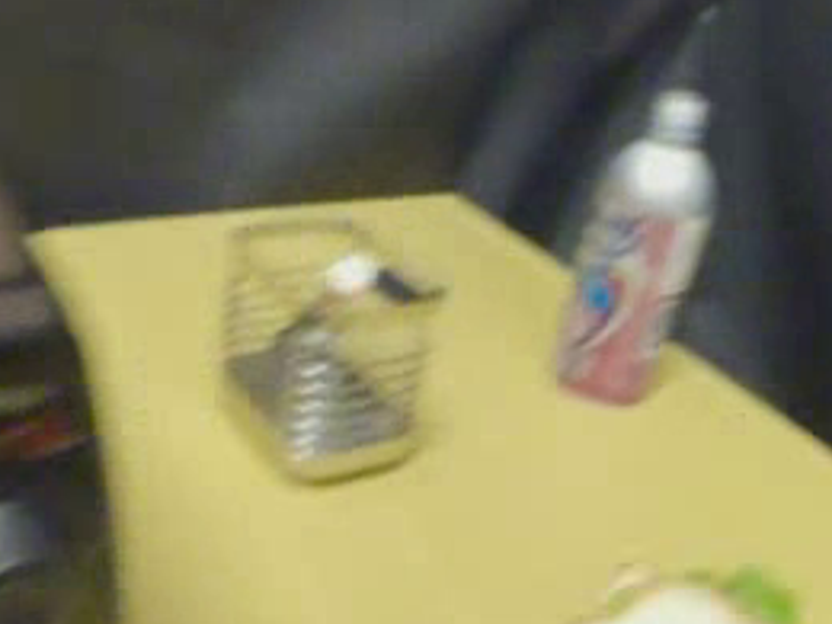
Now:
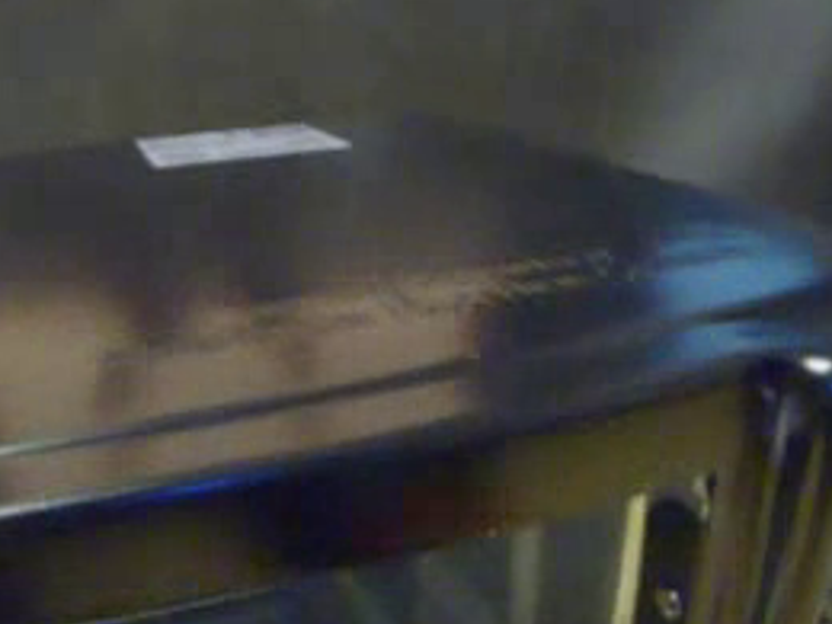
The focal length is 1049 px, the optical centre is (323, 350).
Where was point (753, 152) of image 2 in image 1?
[381, 90]
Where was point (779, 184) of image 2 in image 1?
[398, 122]
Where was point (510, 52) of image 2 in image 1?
out of view
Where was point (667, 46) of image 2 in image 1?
out of view
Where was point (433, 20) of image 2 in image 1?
out of view
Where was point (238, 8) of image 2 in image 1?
out of view
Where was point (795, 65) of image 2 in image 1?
[442, 11]
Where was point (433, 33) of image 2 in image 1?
out of view
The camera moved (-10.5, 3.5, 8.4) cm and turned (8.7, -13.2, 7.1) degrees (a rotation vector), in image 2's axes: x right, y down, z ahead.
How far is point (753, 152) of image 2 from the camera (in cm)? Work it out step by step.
Match in image 1: (381, 90)
Lens distortion: too large to triangulate
Estimated depth ~ 70.6 cm
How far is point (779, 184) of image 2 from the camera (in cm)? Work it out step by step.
Match in image 1: (398, 122)
Lens distortion: too large to triangulate
Estimated depth ~ 72.3 cm
